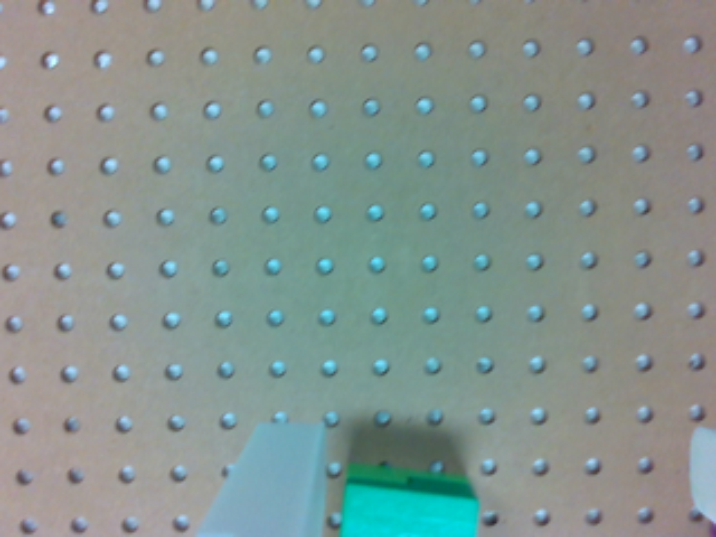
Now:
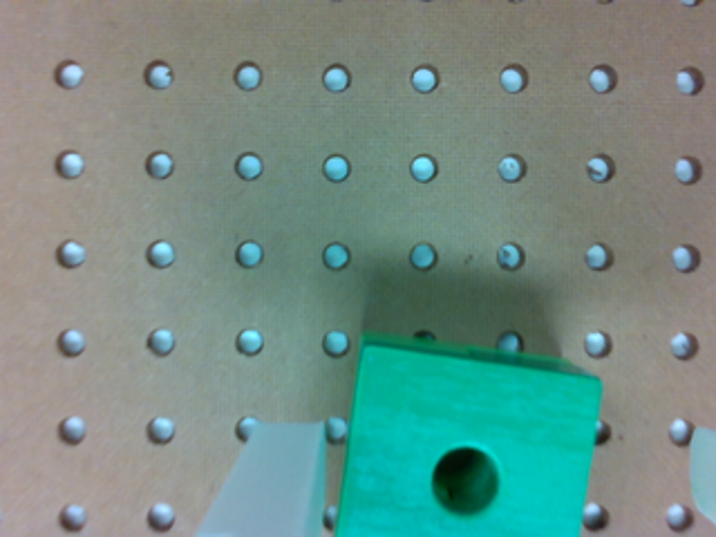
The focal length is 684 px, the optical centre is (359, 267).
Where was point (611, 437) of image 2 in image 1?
[498, 521]
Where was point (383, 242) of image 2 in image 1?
[359, 410]
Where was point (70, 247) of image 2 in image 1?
[178, 417]
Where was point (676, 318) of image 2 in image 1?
[534, 451]
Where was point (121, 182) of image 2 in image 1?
[207, 379]
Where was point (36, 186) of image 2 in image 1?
[158, 384]
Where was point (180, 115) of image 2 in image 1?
[240, 340]
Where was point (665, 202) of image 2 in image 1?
[524, 383]
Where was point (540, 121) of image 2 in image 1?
[449, 338]
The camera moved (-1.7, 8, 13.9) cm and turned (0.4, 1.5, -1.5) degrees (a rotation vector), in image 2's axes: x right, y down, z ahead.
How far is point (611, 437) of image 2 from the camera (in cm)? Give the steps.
In image 1: (498, 521)
Lens distortion: small
Corrected for the turn = (498, 521) rotated by (-0.4, -1.5, 1.5) degrees = (473, 529)
Parallax in x = 473 − 611 = -138 px
Pixels from centre = 473 − 359 = 114 px
Depth = (focal length × move right − pixels from centre × move ahead) ÷ parallax = (684 × (-1.7) − 114 × 13.9) ÷ (-138) = (-1162.8 − 1584.6) ÷ (-138) = -2747.4 ÷ (-138) = 19.9 cm
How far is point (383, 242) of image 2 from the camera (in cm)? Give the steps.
In image 1: (359, 410)
Lens distortion: small
Corrected for the turn = (359, 410) rotated by (-0.4, -1.5, 1.5) degrees = (337, 415)
Parallax in y = 415 − 242 = 173 px
Pixels from centre = 415 − 267 = 148 px
Depth = (focal length × move down − pixels from centre × move ahead) ÷ parallax = (684 × 8 − 148 × 13.9) ÷ 173 = (5472 − 2057.2) ÷ 173 = 3414.8 ÷ 173 = 19.7 cm
